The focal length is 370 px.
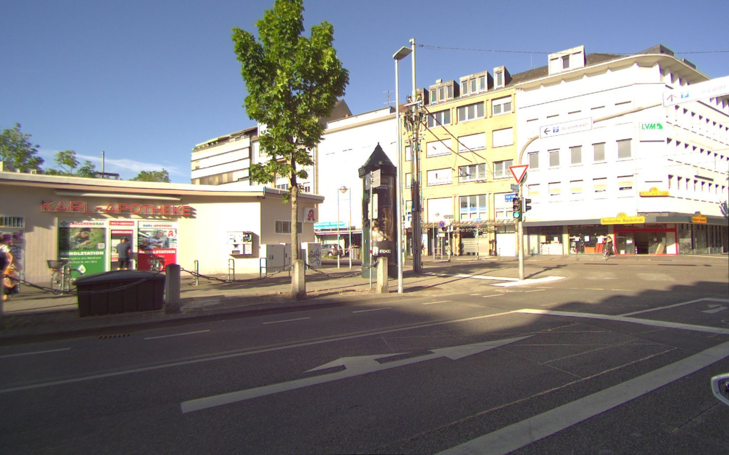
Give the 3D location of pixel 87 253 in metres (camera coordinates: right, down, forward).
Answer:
(-11.57, 0.91, 15.45)

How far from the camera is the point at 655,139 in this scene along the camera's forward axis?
31.7 metres

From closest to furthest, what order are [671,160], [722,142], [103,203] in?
[103,203] → [671,160] → [722,142]

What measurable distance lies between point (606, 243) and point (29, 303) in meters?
36.8

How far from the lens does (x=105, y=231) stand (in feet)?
51.8

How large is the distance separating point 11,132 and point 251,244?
76.2 ft

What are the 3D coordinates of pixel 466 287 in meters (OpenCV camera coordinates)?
(3.34, 1.85, 12.63)

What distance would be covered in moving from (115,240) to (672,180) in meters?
41.4

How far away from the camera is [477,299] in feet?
31.6

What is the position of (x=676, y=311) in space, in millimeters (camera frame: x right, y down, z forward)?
(6157, 1555, 7442)

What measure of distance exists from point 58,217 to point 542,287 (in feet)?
60.2

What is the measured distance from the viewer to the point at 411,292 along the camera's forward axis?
11.2 metres

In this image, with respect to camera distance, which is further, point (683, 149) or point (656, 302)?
point (683, 149)

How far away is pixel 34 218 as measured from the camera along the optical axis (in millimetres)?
14429

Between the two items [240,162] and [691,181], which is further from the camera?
[240,162]

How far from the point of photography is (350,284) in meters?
12.7

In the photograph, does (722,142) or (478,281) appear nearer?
(478,281)

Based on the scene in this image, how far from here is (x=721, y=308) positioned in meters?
7.82

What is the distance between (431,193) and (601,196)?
53.4 ft

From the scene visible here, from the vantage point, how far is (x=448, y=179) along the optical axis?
4127cm

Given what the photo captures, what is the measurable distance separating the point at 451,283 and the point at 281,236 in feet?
31.3

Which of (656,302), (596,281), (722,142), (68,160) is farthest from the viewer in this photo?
(722,142)

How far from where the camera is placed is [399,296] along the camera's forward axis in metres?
10.6
